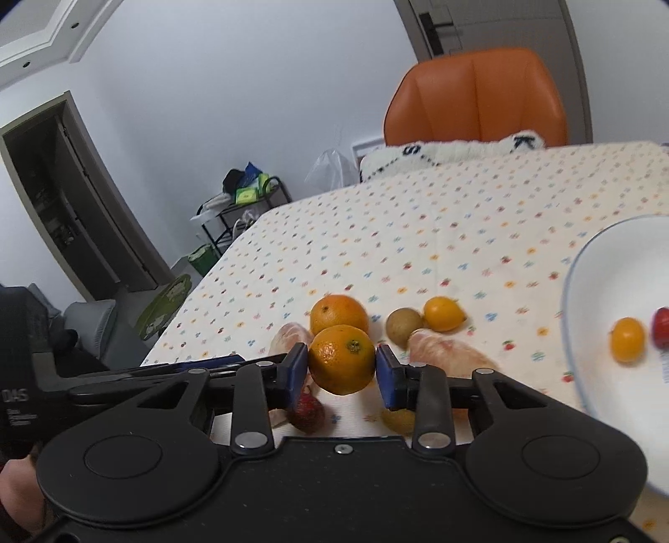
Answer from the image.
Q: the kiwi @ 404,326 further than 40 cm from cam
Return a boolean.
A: false
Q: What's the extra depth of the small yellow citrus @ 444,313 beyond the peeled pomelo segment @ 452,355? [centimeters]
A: 4.3
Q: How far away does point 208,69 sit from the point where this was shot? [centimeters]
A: 147.8
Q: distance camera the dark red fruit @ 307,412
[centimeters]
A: 17.4
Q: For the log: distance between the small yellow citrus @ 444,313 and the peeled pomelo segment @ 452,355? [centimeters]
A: 4.7
